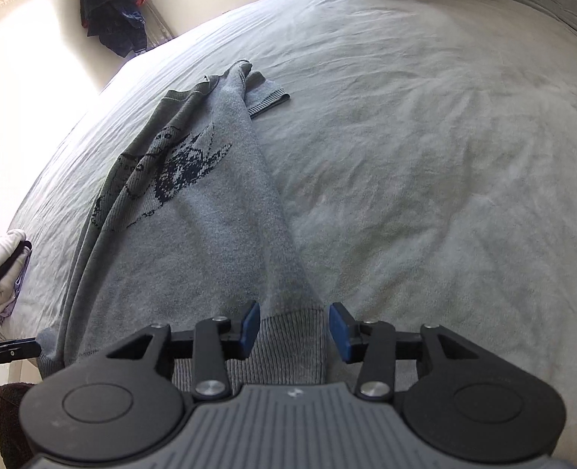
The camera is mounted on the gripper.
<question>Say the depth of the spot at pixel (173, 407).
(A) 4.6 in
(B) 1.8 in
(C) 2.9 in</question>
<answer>B</answer>
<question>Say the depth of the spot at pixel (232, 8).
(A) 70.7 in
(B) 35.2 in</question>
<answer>A</answer>
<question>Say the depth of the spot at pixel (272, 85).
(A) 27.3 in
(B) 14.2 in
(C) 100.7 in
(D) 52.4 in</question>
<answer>B</answer>
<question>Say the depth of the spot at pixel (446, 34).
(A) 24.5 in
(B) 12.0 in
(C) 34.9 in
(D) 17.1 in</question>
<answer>B</answer>
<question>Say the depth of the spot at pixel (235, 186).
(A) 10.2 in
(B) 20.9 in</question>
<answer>A</answer>
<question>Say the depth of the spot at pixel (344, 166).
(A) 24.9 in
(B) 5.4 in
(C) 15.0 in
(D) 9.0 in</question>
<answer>D</answer>
